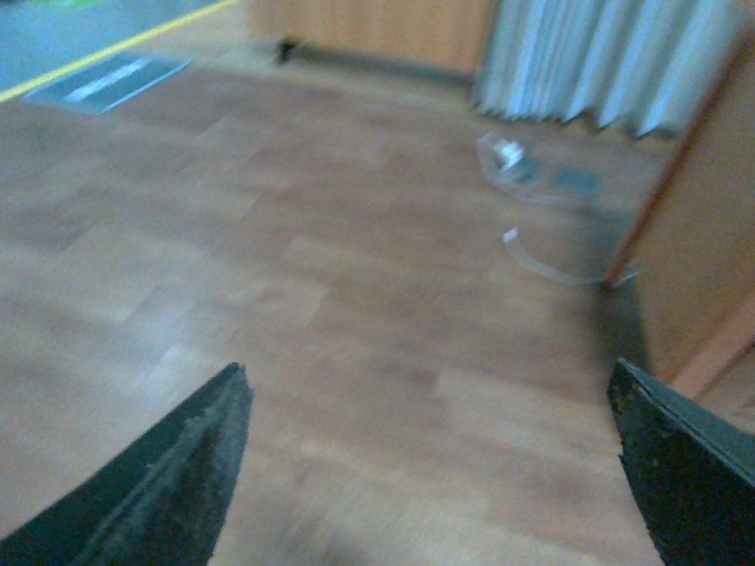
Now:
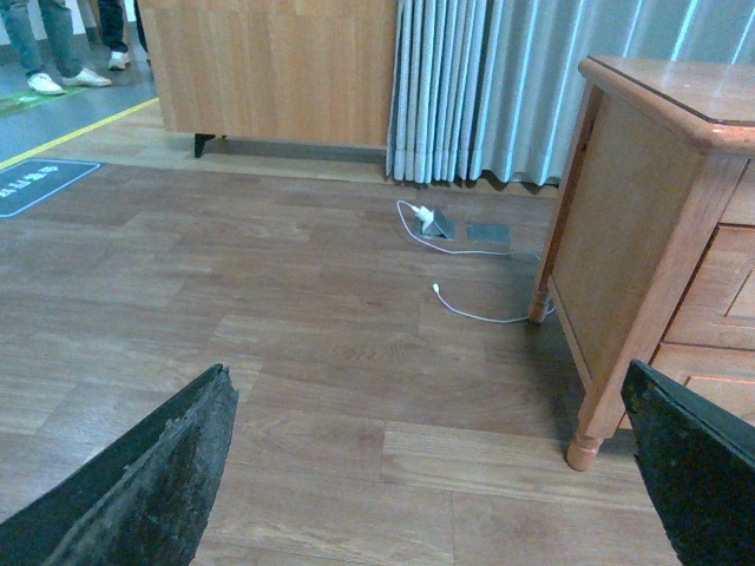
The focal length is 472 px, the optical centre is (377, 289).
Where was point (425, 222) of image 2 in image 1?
[507, 163]
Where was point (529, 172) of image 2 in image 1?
[631, 119]
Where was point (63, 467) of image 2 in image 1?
[142, 361]
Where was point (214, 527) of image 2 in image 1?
[269, 437]
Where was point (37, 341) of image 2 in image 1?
[124, 238]
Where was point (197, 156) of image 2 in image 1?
[282, 61]
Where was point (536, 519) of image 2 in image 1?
[575, 484]
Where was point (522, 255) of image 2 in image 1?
[607, 211]
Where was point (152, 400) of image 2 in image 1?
[224, 310]
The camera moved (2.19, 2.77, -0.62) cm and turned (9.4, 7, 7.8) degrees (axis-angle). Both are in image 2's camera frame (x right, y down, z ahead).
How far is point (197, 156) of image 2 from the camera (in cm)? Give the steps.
In image 1: (282, 61)
Lens distortion: small
Without the rotation = (282, 61) rotated by (-9.4, -7, -7.8) degrees = (203, 162)
Shift in x = 203 - 197 = 6 px, too small to triangulate
Depth by eye ≈ 182.6 cm
